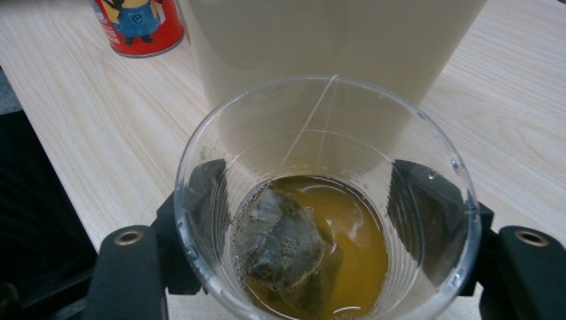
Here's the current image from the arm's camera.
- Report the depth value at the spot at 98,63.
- 25.4 centimetres
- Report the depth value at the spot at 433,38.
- 11.3 centimetres
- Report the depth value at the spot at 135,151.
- 19.3 centimetres
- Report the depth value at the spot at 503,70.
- 24.8 centimetres
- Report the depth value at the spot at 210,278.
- 6.3 centimetres
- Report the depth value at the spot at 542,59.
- 25.7 centimetres
